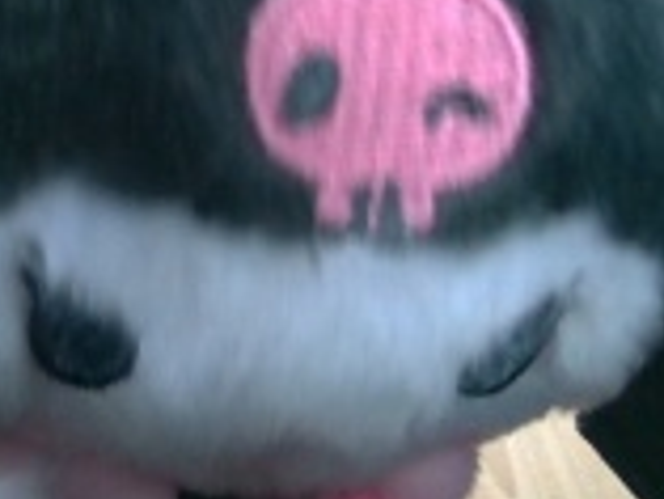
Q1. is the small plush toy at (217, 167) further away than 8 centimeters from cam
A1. no

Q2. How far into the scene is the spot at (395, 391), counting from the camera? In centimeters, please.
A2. 6.8 centimeters

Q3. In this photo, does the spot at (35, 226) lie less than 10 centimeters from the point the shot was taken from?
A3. yes

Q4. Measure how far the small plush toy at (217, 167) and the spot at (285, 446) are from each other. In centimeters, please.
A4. 2.3 centimeters

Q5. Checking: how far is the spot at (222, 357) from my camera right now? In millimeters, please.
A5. 64 millimeters

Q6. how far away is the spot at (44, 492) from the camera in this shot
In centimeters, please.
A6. 7.3 centimeters

